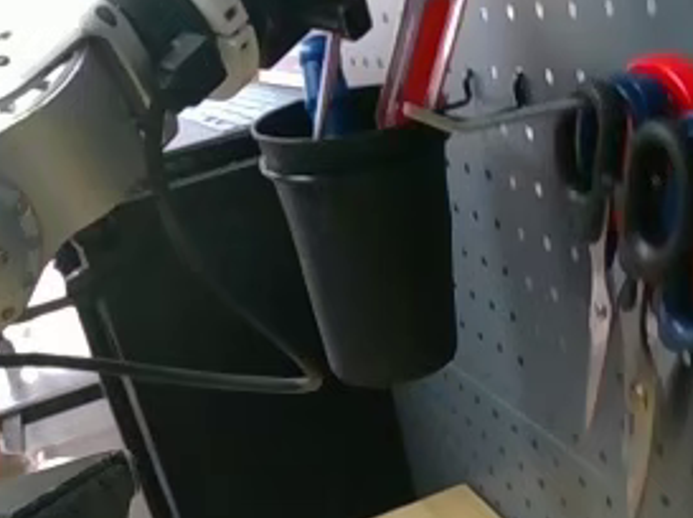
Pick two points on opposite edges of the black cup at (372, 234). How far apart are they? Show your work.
Real span ≈ 6.3 cm
Endpoints: (299, 260), (448, 208)
Span in pixels = √((448 - 299)² + (260 - 208)²) = 158 px
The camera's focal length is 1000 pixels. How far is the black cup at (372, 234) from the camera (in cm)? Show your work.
Distance = focal length × real span / span in pixels = 1000 × 6.3 / 158 = 39.9 cm
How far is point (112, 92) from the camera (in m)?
0.29
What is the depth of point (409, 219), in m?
0.39
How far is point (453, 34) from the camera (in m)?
0.36
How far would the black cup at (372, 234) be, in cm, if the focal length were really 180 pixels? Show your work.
Distance = focal length × real span / span in pixels = 180 × 6.3 / 158 = 7.2 cm
